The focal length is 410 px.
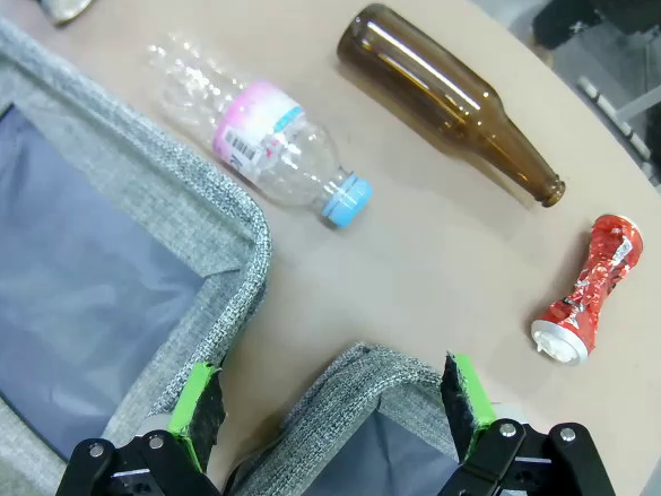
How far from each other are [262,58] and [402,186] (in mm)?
144

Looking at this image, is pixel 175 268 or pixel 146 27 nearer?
pixel 175 268

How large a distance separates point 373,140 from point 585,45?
5.971 ft

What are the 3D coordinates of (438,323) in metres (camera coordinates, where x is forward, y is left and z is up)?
(0.274, -0.076, -0.052)

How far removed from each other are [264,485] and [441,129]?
251 millimetres

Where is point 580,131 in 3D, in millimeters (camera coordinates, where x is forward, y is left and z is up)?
(328, -238, 112)

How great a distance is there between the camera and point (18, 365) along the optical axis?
21.2 cm

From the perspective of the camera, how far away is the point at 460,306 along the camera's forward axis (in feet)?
0.915

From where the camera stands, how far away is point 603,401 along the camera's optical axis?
11.39 inches

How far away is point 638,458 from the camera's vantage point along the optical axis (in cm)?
29.0

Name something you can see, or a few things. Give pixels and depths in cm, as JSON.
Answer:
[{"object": "red can", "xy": [586, 292], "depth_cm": 25.6}, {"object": "pink label", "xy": [262, 146], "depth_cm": 22.7}]

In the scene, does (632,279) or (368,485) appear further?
(632,279)

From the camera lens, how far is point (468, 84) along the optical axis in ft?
0.841

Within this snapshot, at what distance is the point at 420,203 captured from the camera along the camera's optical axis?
286 millimetres

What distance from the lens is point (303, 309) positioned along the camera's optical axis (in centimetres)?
26.0

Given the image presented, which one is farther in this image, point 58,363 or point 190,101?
point 190,101

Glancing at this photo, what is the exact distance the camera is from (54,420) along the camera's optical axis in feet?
0.688

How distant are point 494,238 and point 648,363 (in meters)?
0.226
